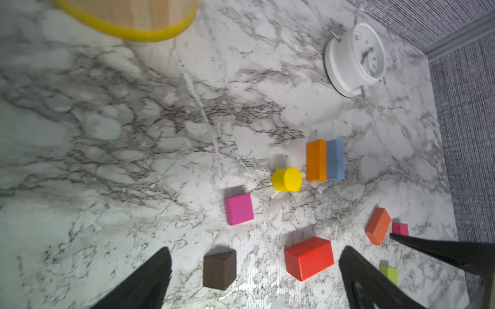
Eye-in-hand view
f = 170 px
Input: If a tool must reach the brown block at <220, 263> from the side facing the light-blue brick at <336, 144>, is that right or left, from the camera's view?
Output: Right.
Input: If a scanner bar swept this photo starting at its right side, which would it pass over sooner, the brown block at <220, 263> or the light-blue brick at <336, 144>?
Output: The light-blue brick.
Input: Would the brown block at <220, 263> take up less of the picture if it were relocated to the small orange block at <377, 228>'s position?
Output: Yes.
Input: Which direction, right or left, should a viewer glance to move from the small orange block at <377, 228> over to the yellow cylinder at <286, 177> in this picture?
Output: Left.
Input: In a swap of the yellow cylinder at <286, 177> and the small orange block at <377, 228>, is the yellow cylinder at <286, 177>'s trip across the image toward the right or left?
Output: Right.
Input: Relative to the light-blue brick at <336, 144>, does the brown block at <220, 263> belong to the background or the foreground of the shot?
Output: The foreground.
